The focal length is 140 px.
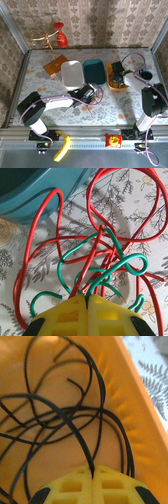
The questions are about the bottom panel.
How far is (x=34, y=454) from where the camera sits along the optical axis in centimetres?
15.2

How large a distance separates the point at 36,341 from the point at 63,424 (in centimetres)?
10.1

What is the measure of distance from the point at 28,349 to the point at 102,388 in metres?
0.097

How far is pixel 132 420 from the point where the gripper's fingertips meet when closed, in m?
0.072

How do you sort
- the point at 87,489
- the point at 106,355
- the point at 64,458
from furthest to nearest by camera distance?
the point at 64,458
the point at 106,355
the point at 87,489

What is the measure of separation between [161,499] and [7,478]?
0.159 meters

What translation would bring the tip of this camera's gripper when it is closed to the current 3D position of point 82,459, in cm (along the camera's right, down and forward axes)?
(-0.7, 1.1, 6.7)

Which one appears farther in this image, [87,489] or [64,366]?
[64,366]

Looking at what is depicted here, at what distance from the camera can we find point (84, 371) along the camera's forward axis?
175mm

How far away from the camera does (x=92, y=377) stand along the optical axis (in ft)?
0.574

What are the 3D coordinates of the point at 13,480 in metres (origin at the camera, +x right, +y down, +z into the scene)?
(-0.077, 0.066, 0.152)

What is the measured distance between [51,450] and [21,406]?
0.210ft

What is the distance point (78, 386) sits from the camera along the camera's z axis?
16.9cm

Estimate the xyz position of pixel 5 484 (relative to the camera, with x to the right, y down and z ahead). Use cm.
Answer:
(-8.3, 6.8, 14.7)

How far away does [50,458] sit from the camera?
0.161 meters

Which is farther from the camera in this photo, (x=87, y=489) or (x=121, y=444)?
(x=121, y=444)

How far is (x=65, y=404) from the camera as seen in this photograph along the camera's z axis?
171mm

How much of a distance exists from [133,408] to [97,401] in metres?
0.053

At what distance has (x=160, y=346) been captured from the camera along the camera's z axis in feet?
0.613

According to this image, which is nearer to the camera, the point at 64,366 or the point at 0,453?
the point at 0,453

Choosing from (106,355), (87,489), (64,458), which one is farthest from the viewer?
(64,458)

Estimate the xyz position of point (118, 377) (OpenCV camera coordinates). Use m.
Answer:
(0.034, -0.042, 0.134)

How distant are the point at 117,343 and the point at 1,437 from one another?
0.156 metres

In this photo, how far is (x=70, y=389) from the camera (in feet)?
0.570

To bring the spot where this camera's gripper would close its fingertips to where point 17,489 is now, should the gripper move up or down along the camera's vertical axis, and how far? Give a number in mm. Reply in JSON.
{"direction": "down", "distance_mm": 41}

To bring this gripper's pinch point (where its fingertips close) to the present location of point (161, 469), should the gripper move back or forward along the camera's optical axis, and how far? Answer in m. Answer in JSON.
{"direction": "forward", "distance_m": 0.023}

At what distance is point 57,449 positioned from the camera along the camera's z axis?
0.163 meters
